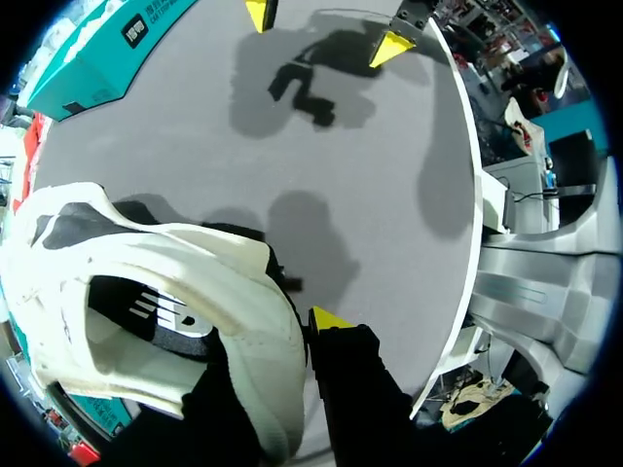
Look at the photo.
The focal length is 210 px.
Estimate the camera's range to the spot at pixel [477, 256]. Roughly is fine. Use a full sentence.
The spot at pixel [477, 256] appears at a camera distance of 280 mm.
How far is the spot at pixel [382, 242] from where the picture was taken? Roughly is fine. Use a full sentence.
The estimated depth of the spot at pixel [382, 242] from the camera is 240 mm.
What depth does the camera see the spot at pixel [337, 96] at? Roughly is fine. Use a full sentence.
The photo places the spot at pixel [337, 96] at a depth of 225 mm.
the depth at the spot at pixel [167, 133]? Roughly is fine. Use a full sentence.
From the viewpoint of this photo, the spot at pixel [167, 133] is 196 mm away.
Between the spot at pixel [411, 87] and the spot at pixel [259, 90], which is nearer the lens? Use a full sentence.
Comparing the spot at pixel [259, 90] and the spot at pixel [411, 87], the smaller distance from the camera belongs to the spot at pixel [259, 90].
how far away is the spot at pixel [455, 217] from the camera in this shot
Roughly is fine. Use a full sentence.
Along the camera's viewing axis, the spot at pixel [455, 217] is 260 mm out.
